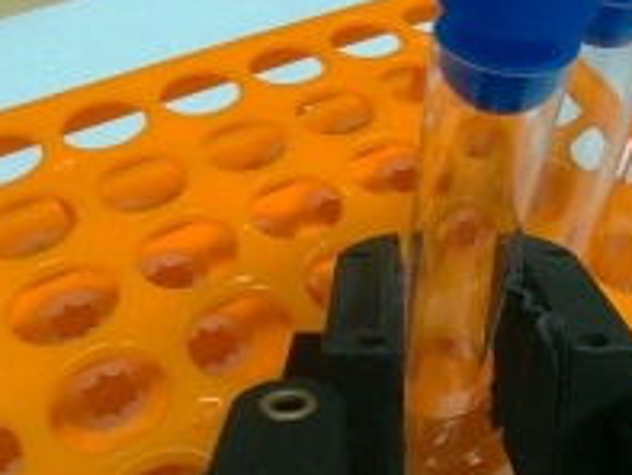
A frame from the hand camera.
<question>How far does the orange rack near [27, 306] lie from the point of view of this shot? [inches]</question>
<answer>I'd say 4.9 in.</answer>
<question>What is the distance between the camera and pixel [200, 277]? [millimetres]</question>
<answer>About 129 mm.</answer>
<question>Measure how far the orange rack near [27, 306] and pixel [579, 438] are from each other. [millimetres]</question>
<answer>Around 94 mm, point to point.</answer>
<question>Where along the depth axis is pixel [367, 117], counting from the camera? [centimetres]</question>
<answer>It's about 16.0 cm away.</answer>
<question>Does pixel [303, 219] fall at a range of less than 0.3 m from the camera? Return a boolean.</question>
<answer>True</answer>
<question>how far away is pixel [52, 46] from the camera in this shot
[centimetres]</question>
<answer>Looks like 27.2 cm.</answer>
